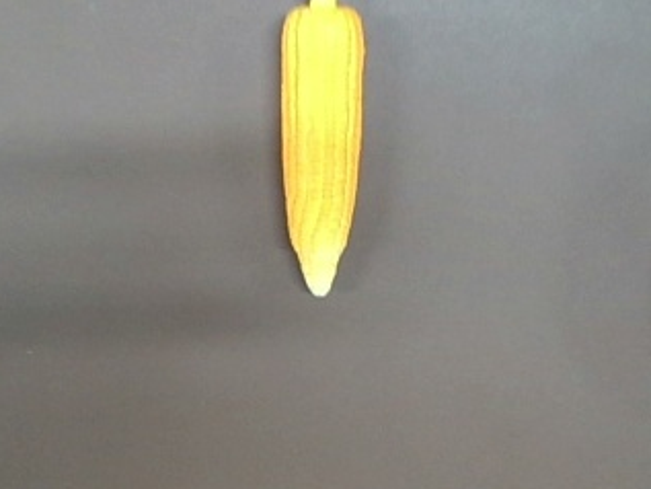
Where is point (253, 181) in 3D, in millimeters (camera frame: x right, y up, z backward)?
(-48, 40, -524)

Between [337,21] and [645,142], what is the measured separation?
0.213 meters

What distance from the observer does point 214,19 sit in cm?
50.0

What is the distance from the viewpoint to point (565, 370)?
0.555 m

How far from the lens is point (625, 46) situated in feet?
1.652

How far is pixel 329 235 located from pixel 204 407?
16.4 centimetres

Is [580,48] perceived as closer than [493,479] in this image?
Yes

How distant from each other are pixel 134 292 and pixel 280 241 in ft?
0.351

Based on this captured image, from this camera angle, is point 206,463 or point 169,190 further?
point 206,463

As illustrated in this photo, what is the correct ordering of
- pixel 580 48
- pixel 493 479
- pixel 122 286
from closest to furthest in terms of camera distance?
pixel 580 48
pixel 122 286
pixel 493 479

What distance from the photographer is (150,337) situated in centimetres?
54.9

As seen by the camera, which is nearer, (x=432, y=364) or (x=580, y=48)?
(x=580, y=48)

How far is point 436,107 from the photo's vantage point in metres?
0.513

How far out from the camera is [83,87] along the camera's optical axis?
50.8 centimetres

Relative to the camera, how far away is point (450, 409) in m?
0.562

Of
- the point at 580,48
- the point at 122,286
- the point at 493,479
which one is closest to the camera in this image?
the point at 580,48

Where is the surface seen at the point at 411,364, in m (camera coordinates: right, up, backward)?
(0.060, -0.085, -0.554)

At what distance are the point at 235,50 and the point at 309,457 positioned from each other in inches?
11.32

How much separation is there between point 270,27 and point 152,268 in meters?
0.175

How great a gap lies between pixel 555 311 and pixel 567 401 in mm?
69

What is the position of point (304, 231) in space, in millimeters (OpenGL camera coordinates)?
(-13, 8, -499)

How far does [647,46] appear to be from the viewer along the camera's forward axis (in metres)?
0.504

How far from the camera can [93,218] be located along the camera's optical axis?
0.529m
